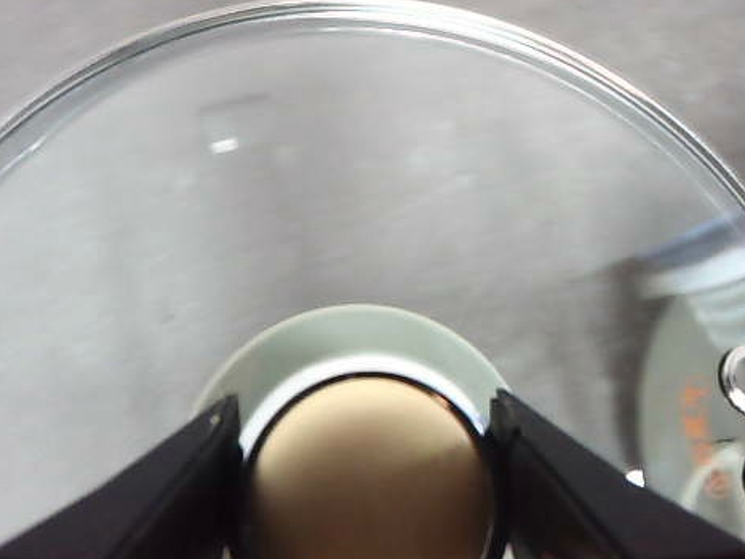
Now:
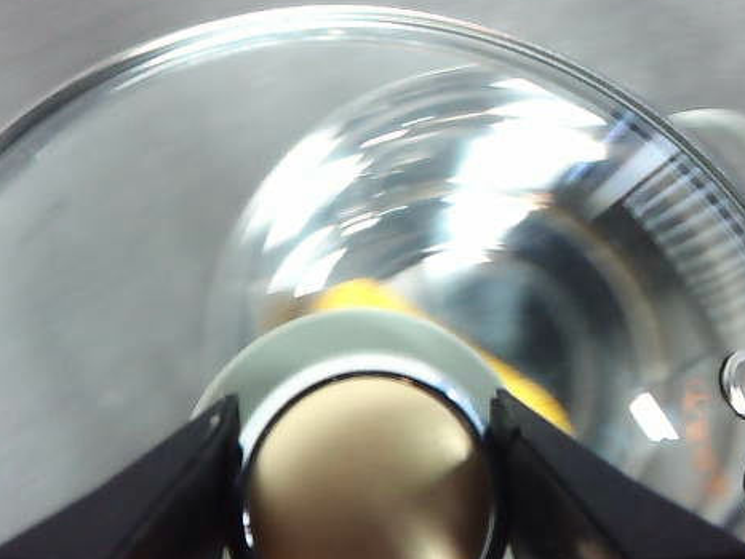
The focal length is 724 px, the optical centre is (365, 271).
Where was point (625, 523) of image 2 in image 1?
on the gripper
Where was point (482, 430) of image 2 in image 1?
moved
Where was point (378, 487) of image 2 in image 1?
moved
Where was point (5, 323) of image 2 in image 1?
[399, 261]
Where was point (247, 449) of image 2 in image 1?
moved
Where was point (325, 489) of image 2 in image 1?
moved
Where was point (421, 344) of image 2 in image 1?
moved
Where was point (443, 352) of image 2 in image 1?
moved
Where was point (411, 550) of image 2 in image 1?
moved
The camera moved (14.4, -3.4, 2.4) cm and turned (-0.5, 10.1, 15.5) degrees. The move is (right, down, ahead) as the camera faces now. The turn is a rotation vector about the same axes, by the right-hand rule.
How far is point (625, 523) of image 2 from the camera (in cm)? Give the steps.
Match in image 1: it moves with the camera, so can't triangulate
Estimated depth: about 8.4 cm
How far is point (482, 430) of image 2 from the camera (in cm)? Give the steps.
Match in image 1: it moved, so can't triangulate
Estimated depth: about 11.3 cm
